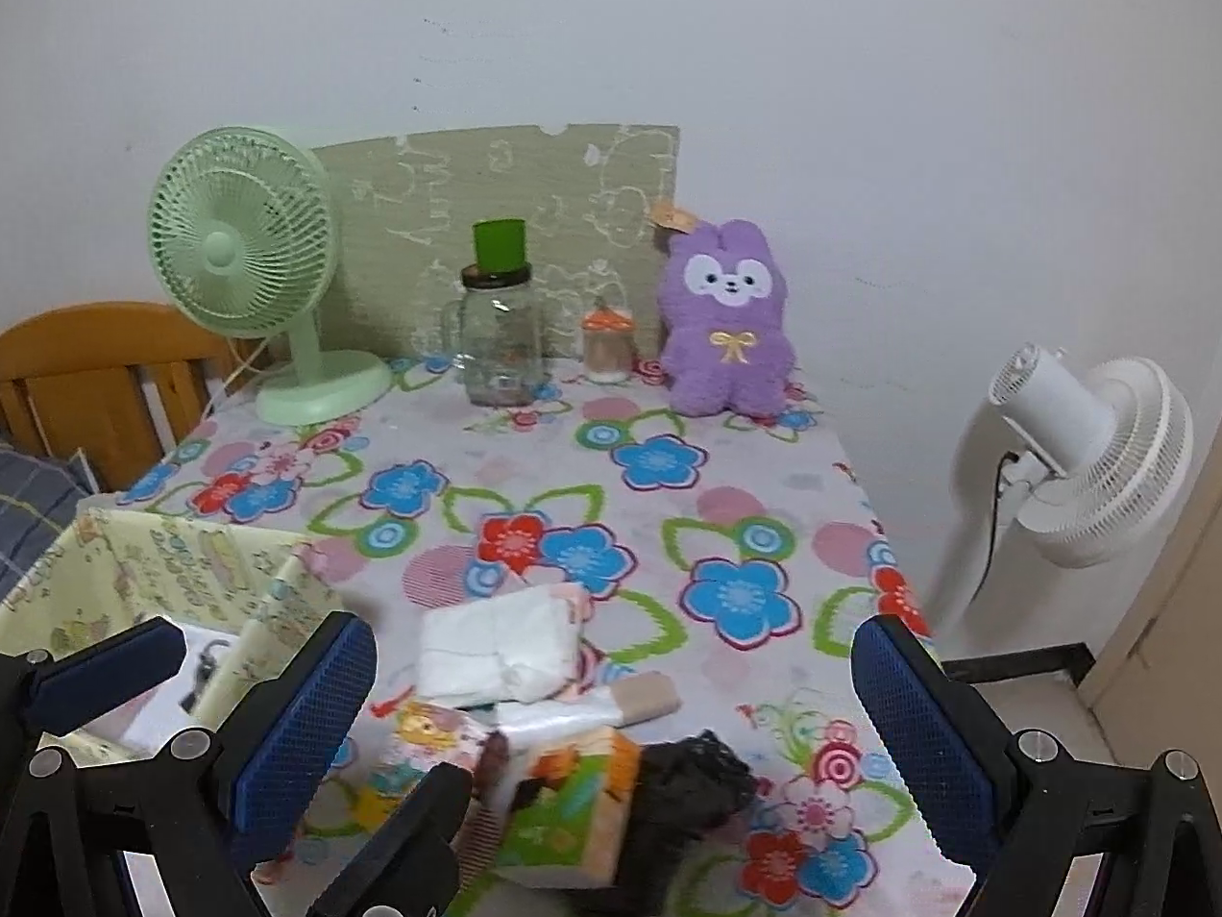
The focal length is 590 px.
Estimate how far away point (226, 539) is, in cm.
27.1
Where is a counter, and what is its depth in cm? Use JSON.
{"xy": [522, 486], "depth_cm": 48.0}
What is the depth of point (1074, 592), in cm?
90.9
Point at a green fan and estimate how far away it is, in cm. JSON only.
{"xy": [253, 265], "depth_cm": 44.5}
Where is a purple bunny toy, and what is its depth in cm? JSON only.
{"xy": [728, 323], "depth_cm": 56.3}
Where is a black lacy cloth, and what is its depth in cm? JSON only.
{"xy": [675, 804], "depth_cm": 21.7}
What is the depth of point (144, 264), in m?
0.654
